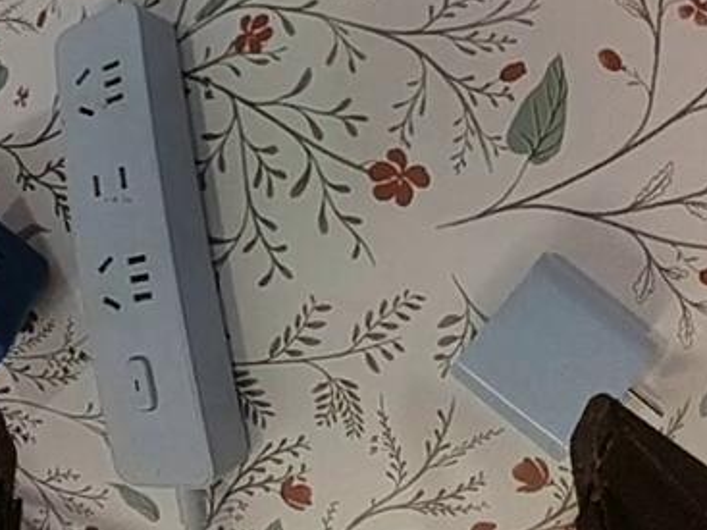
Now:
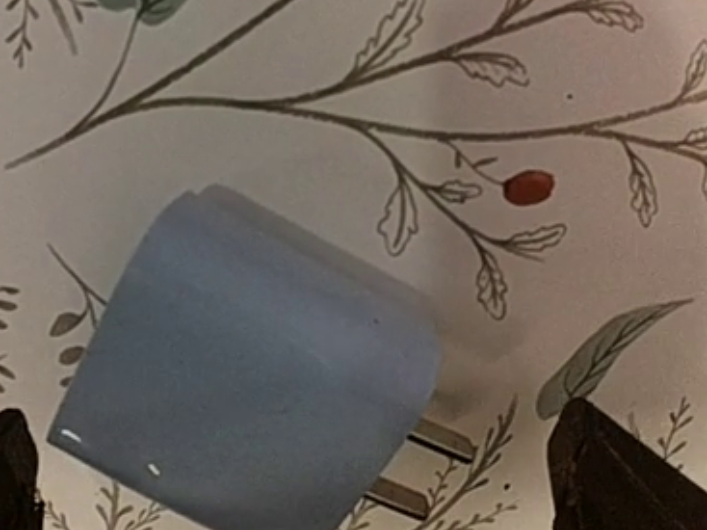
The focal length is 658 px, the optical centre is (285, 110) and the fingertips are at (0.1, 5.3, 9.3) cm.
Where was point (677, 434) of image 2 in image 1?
out of view
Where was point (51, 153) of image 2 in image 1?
[466, 224]
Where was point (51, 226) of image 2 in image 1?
[456, 264]
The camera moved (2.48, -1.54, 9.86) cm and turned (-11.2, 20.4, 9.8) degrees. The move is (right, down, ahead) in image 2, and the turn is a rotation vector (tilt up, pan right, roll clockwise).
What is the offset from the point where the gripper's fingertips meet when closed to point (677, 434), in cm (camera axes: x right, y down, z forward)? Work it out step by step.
Same point in image 1: out of view, so can't triangulate
Depth ≈ 9.7 cm
Right of the camera ≈ 7.3 cm
Down from the camera ≈ 6.0 cm
From the fingertips = (right, down, depth) − fingertips = (7.3, 6.0, 9.7) − (0.1, 5.3, 9.3) = (7.2, 0.7, 0.4) cm
Is that point where the fingertips would close? no
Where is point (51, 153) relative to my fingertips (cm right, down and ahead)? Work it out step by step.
Same point in image 1: (466, 224)
Lens distortion: too large to triangulate
Depth ≈ 10.6 cm
Right of the camera ≈ -4.0 cm
Down from the camera ≈ 0.7 cm
From the fingertips = (right, down, depth) − fingertips = (-4.0, 0.7, 10.6) − (0.1, 5.3, 9.3) = (-4.1, -4.6, 1.3) cm
Is that point where the fingertips would close? no
